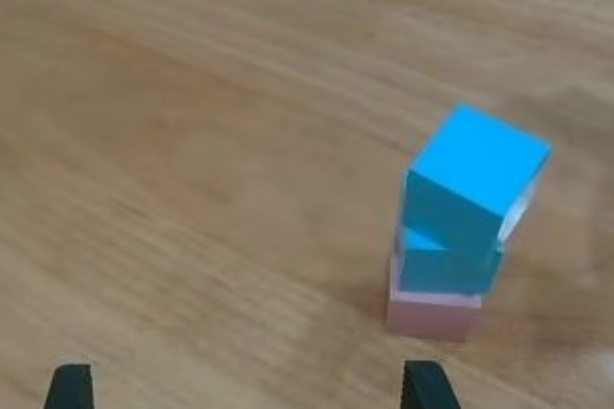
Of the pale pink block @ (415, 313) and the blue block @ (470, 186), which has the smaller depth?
The blue block, it seems.
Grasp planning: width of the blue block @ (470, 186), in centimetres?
Looks like 3.3 centimetres.
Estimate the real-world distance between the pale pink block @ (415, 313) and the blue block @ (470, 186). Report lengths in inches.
2.8 inches
